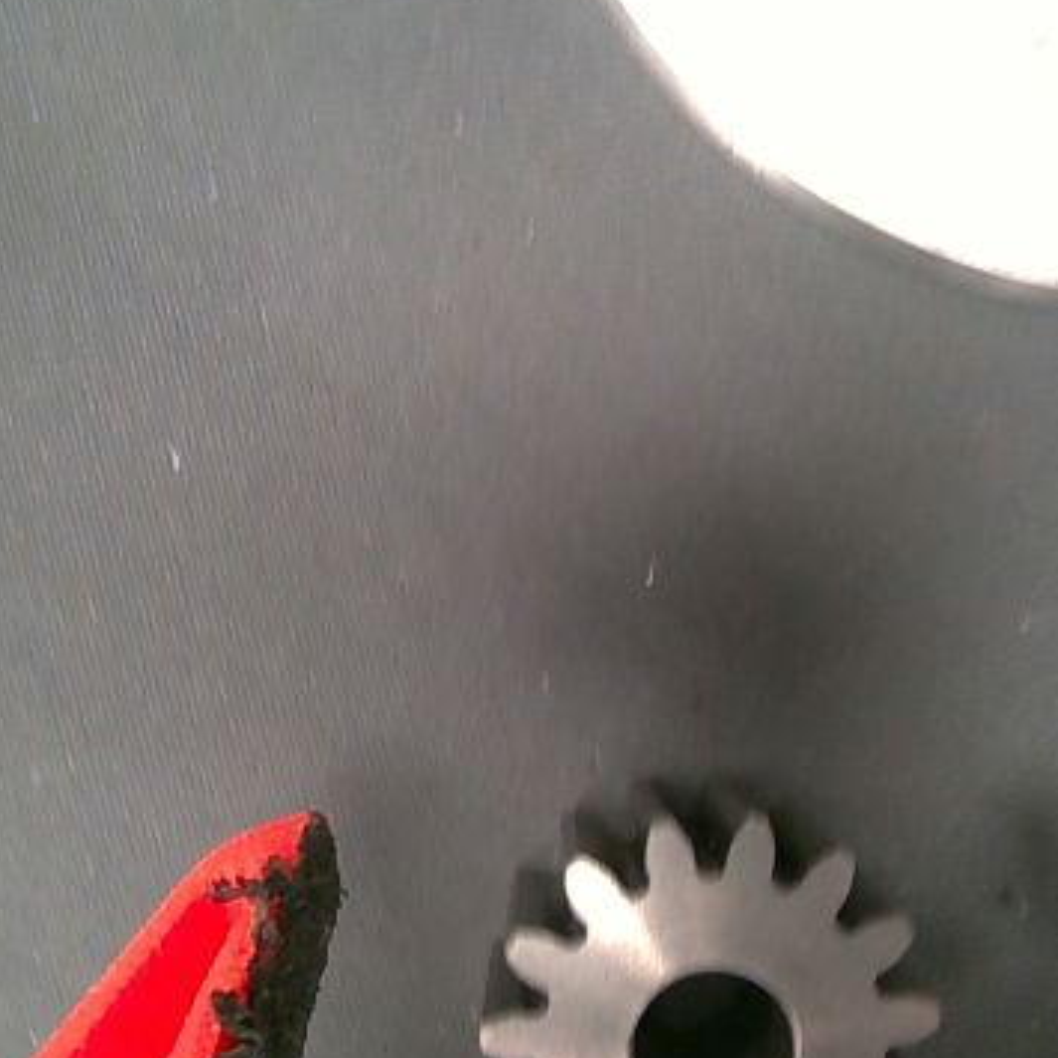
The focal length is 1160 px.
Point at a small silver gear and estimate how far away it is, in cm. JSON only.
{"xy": [731, 925], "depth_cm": 10.4}
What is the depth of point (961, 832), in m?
0.131
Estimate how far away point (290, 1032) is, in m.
0.085
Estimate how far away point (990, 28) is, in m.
0.125
